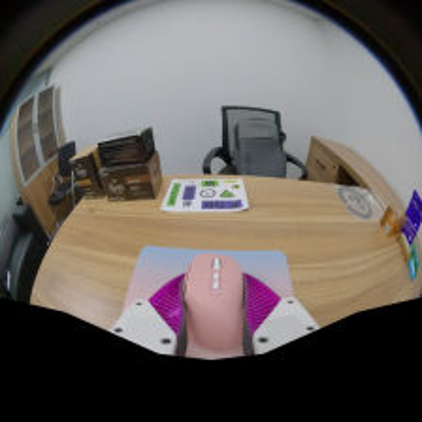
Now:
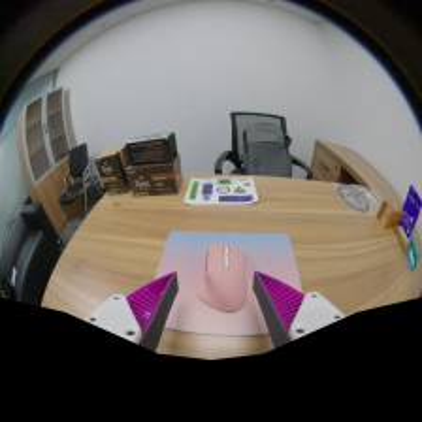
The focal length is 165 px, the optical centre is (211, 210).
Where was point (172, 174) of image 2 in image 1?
[147, 176]
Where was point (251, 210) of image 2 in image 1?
[240, 219]
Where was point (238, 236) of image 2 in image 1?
[222, 254]
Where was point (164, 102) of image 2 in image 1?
[153, 97]
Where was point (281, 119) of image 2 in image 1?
[275, 114]
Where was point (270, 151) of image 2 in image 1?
[263, 148]
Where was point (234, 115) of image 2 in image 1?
[225, 110]
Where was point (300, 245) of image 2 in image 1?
[298, 265]
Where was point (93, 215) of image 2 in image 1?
[68, 223]
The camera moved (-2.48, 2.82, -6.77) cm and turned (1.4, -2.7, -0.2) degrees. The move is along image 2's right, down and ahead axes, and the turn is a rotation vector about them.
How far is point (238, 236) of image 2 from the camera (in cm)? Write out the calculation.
Match in image 1: (222, 254)
Lens distortion: small
Corrected for the turn = (222, 254) rotated by (-1.4, 2.7, 0.2) degrees = (230, 259)
Disparity in y = 259 − 236 = 23 px
Pixels from centre = 259 − 210 = 49 px
Depth = (focal length × move down − pixels from centre × move ahead) ÷ disparity = (165 × 2.82 − 49 × (-6.77)) ÷ 23 = (465.3 − (-331.73)) ÷ 23 = 797.03 ÷ 23 = 34.7 cm
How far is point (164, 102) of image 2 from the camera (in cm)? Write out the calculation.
Match in image 1: (153, 97)
Lens distortion: too large to triangulate
Depth by eye ≈ 130.5 cm
